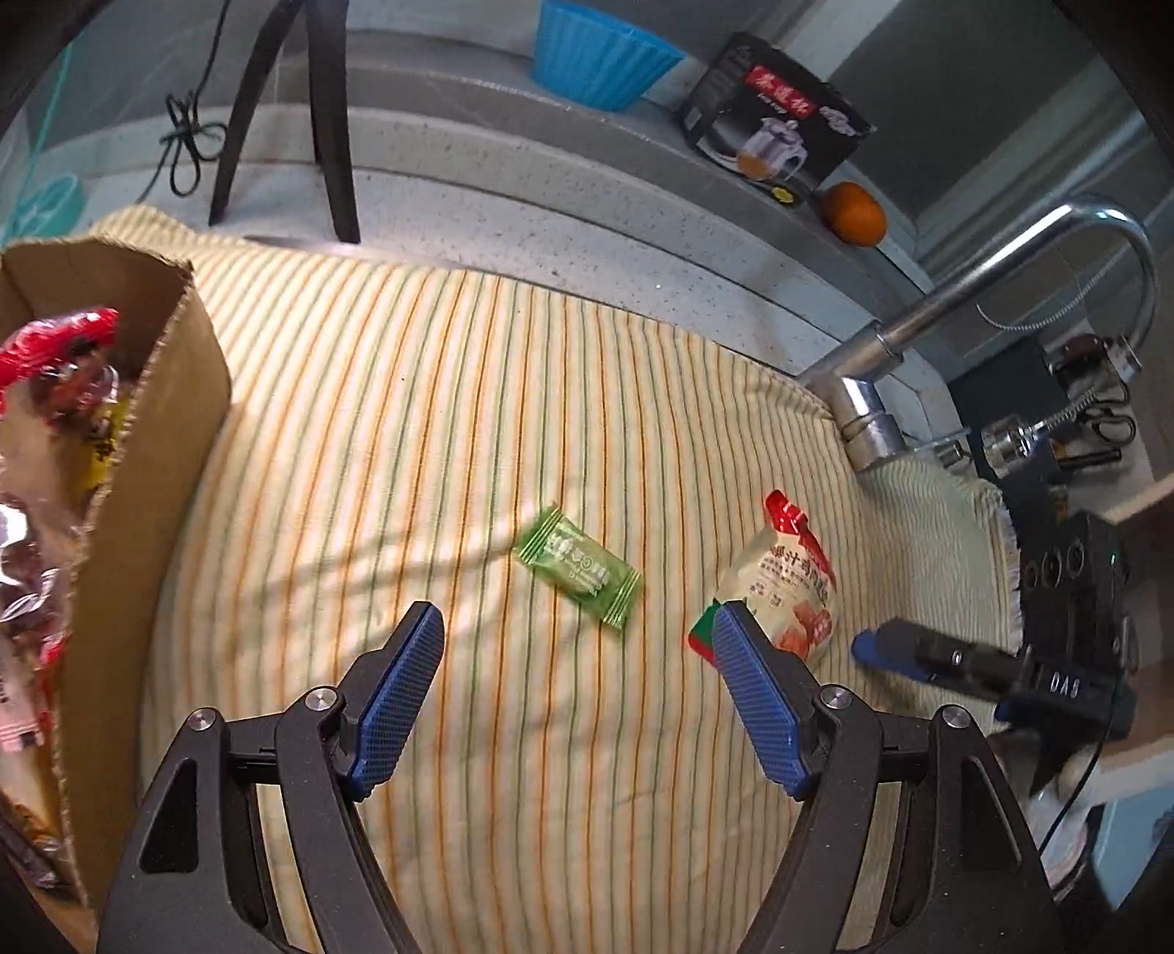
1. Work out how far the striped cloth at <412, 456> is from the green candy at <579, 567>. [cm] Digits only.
7.3
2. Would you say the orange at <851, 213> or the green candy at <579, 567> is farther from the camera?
orange
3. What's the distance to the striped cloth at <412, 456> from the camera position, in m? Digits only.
0.155
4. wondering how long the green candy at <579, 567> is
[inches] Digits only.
2.0
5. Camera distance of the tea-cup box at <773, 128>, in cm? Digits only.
23.2
